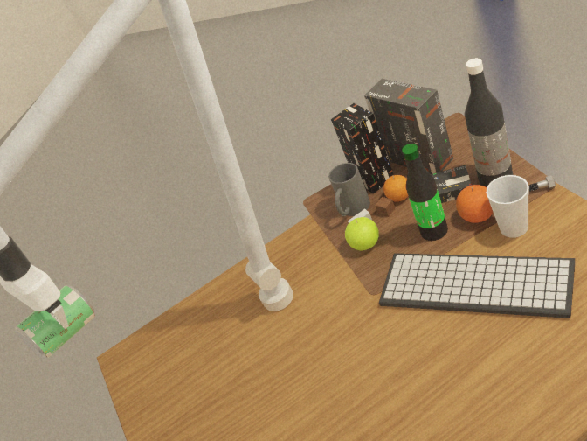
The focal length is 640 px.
The range from the camera to the block seen at (x=385, y=206) is 4.7 feet.
The z-distance from the camera to point (x=365, y=133) is 4.7 feet.
The photo places the bottle seen at (x=486, y=128) at a depth of 4.2 feet.
The can seen at (x=50, y=330) lies at roughly 3.6 feet from the camera.
The mug seen at (x=349, y=190) sits 4.7 feet from the camera.
